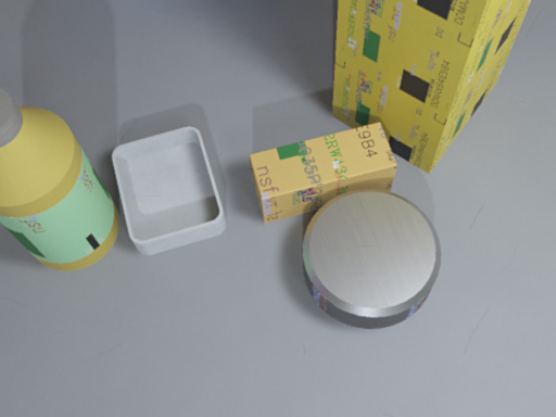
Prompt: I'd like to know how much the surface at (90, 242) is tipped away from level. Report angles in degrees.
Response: Around 90 degrees.

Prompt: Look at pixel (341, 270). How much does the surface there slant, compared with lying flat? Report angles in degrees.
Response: Around 0 degrees.

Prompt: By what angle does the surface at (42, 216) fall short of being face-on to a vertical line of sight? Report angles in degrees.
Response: Around 90 degrees.

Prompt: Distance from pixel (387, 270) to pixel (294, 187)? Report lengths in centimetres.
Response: Around 8 centimetres.

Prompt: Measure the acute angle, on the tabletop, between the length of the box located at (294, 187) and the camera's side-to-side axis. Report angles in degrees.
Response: Around 15 degrees.

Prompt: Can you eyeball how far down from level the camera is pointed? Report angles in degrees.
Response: Around 65 degrees.

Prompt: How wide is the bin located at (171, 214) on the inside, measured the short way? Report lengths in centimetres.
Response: Around 6 centimetres.

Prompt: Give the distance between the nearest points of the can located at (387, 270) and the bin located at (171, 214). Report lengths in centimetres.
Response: Around 6 centimetres.

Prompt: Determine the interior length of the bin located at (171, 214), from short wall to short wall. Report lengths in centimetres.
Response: Around 7 centimetres.

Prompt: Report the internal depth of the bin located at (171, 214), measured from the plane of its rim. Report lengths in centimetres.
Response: Around 2 centimetres.

